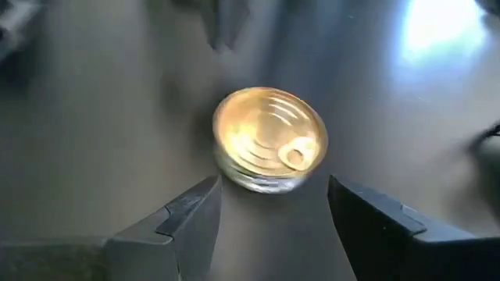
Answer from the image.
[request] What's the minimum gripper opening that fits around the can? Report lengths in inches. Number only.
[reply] 3
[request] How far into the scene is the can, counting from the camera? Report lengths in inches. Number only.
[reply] 8
